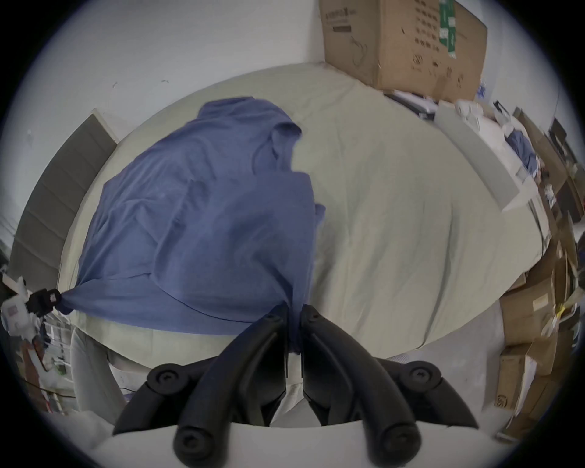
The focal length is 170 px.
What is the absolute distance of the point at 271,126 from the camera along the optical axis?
0.877 feet

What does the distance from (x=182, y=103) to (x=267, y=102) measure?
0.693 metres

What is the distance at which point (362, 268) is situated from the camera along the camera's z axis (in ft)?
0.535

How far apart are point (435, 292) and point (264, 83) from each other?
29.14 inches

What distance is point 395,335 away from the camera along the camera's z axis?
130 mm

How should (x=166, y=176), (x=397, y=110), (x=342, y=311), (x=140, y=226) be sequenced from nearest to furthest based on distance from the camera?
(x=342, y=311), (x=140, y=226), (x=166, y=176), (x=397, y=110)

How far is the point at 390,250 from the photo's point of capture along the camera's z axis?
0.546ft

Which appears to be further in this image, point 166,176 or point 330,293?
point 166,176

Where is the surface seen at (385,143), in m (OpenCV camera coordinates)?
(0.159, -0.154, 0.240)

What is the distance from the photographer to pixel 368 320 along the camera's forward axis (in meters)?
0.141

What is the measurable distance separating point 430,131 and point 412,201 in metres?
0.246

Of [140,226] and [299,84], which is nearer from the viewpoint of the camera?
[140,226]

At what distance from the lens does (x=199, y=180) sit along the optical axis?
0.244m

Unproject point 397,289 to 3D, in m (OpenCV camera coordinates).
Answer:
(0.106, 0.055, 0.149)

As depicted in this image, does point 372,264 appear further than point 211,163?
No

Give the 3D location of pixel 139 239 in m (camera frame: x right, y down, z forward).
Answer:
(-0.244, 0.008, 0.206)

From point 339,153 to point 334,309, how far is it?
0.213m

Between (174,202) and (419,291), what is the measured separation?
1.142 feet

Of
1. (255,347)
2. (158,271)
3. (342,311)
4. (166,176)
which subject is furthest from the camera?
(166,176)

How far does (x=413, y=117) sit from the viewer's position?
28.2cm

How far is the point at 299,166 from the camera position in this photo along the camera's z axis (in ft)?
0.764

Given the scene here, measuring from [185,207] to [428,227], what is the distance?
325 mm

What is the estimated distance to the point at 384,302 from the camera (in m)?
0.146
